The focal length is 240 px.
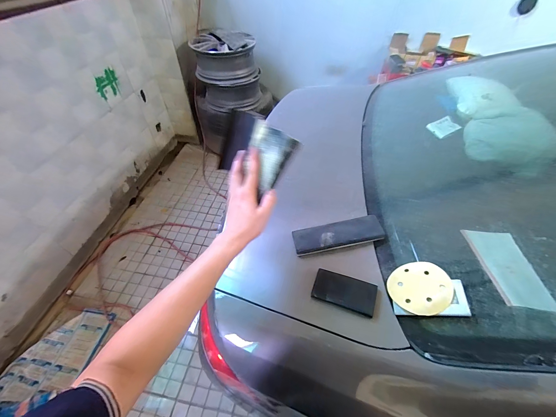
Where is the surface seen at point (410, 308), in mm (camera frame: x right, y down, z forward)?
(283, 213, 522)

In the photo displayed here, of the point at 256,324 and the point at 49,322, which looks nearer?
the point at 256,324

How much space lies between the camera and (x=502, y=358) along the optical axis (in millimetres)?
457

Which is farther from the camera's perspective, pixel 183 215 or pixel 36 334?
pixel 183 215

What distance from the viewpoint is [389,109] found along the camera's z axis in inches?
46.20

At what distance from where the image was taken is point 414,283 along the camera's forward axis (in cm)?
55.0

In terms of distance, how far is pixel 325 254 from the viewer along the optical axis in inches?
26.35

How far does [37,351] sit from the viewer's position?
1.56 m

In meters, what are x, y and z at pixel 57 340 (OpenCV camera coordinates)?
(-1.448, 0.867, 1.603)

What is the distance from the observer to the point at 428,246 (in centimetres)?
60.7

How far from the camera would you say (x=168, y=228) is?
235.4 centimetres

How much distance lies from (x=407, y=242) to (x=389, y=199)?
15.9cm

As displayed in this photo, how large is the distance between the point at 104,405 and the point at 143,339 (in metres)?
0.10

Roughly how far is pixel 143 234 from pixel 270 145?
7.380 feet

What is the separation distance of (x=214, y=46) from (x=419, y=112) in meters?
2.14

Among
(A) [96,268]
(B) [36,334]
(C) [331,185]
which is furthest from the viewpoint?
(A) [96,268]

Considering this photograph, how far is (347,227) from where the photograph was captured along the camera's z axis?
2.231ft

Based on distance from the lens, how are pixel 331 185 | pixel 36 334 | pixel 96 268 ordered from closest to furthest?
pixel 331 185
pixel 36 334
pixel 96 268

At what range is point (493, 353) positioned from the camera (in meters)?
0.47

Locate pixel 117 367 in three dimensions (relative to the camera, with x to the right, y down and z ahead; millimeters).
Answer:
(-225, 223, 342)

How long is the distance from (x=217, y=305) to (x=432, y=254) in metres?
0.54

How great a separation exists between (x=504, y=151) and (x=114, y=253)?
2662 mm

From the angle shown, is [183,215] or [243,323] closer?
[243,323]
